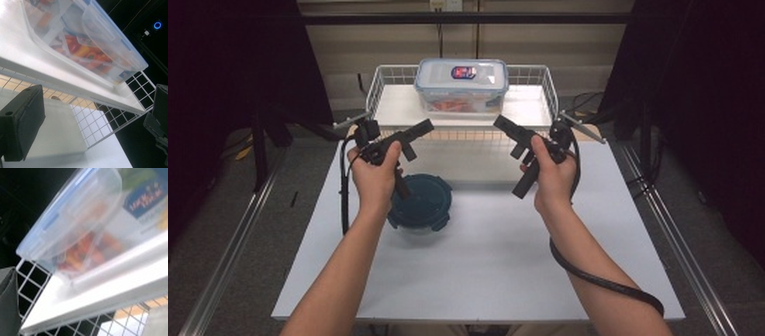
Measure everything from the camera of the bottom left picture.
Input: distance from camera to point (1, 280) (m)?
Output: 0.087 m
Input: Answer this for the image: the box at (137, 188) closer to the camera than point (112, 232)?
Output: yes
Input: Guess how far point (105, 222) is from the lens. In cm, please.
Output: 18.7 cm
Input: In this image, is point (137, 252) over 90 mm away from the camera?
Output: yes
